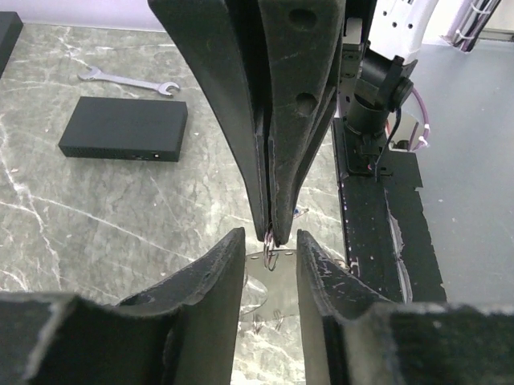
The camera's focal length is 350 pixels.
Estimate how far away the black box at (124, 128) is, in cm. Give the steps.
Actual size: about 16.3 cm
Opposite edges: (67, 126), (183, 132)
Apparent size = sqrt((183 - 67)^2 + (132 - 126)^2) = 116 px
Distance from the camera = focal length * actual size / apparent size = 350 * 16.3 / 116 = 49.2 cm
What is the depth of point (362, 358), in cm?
3.9
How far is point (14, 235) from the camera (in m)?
0.420
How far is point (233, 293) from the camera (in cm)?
11.1
